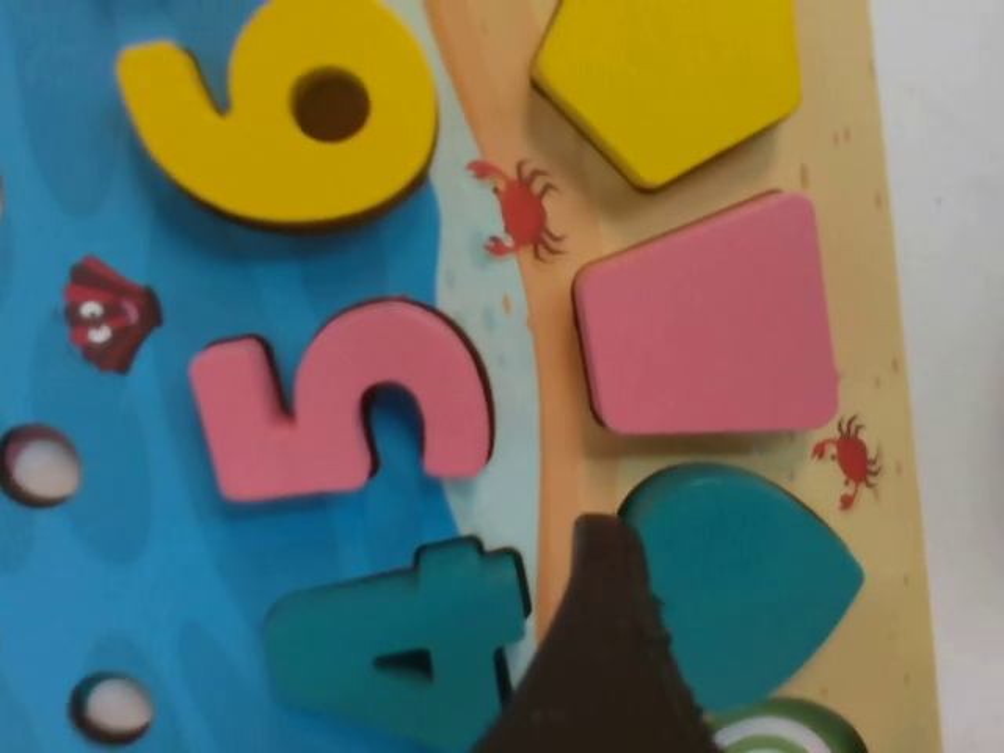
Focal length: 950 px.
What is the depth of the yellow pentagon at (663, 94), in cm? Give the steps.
Physical span ≈ 3.2 cm
Opposite edges: (546, 94), (800, 94)
Span in pixels = 800 − 546 = 254 px
Depth = focal length × physical span / span in pixels = 950 × 3.2 / 254 = 12.0 cm
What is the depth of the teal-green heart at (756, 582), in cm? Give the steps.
Physical span ≈ 3.4 cm
Opposite edges: (711, 464), (792, 675)
Span in pixels = √((792 − 711)² + (675 − 464)²) = 226 px
Depth = focal length × physical span / span in pixels = 950 × 3.4 / 226 = 14.3 cm
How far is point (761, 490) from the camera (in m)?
0.134
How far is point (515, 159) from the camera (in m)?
0.126
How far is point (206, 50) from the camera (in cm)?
12.4
